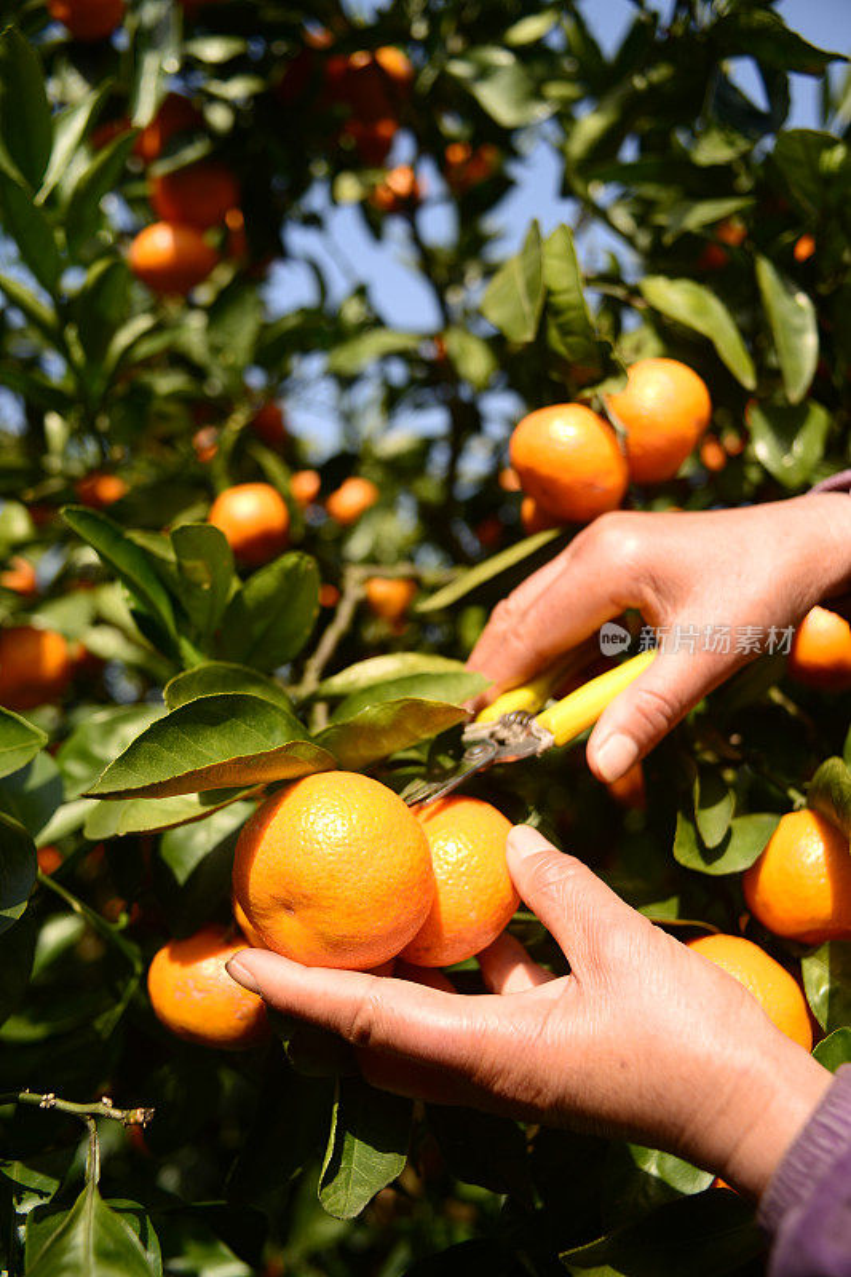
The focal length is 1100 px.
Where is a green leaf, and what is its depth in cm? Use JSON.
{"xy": [213, 751], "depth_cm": 30.8}
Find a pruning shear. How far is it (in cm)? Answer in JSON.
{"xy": [530, 725], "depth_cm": 37.3}
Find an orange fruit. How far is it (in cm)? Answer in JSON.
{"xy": [334, 872], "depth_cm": 30.1}
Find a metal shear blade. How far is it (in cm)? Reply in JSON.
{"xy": [486, 752], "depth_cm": 36.4}
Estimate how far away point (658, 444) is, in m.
0.422
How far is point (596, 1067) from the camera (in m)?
0.298
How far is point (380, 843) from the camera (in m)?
0.307
